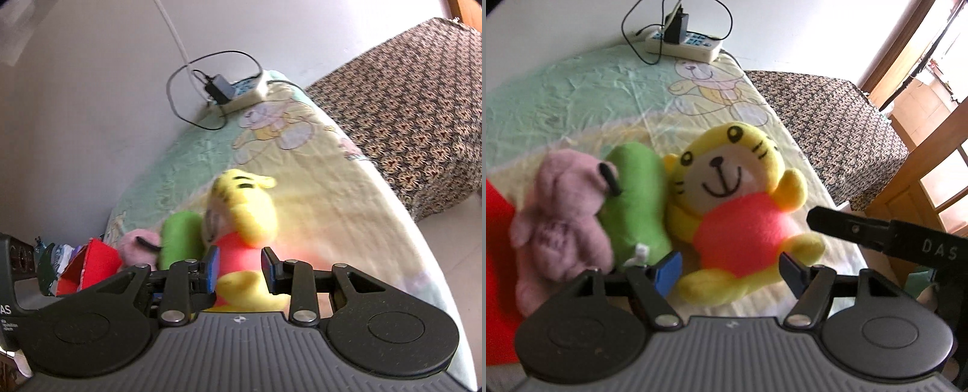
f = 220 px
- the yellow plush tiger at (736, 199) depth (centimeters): 19.3
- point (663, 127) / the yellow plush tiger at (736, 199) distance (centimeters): 18.4
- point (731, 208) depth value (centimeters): 19.1
